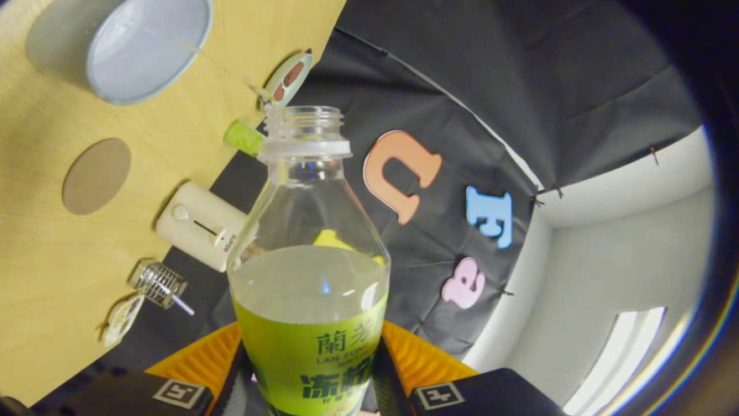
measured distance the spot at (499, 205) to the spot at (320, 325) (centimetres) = 127
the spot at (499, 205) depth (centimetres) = 117
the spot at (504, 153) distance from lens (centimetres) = 121
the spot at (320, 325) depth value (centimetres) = 8
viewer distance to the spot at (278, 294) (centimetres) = 8
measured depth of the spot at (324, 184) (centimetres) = 9
